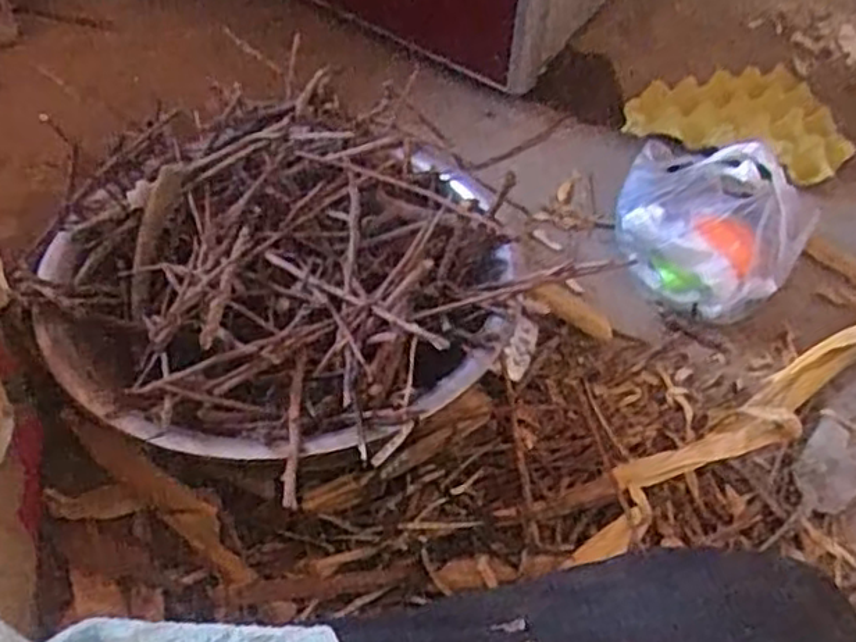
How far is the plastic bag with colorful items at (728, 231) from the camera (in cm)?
86.2
